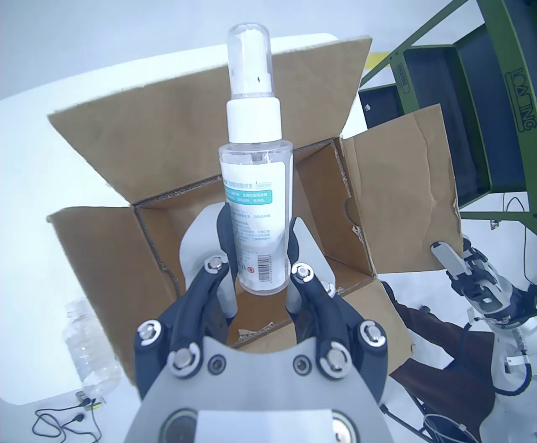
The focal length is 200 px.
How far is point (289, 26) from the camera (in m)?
1.097
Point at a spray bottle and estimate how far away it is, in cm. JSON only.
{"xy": [256, 160], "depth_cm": 9.4}
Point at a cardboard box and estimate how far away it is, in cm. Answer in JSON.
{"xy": [377, 194], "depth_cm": 30.2}
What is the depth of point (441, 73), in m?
0.779
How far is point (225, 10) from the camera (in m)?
1.016
